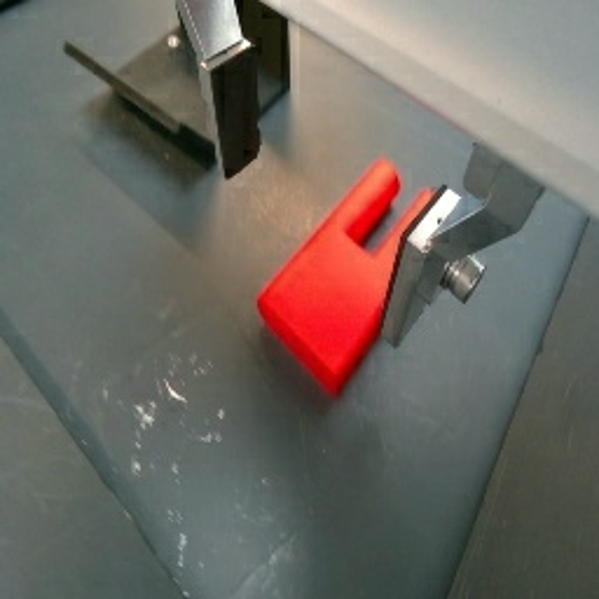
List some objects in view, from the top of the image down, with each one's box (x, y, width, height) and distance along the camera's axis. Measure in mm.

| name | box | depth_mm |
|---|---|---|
| black metal bracket | [63, 0, 227, 161] | 279 |
| red plastic block | [257, 159, 176, 236] | 173 |

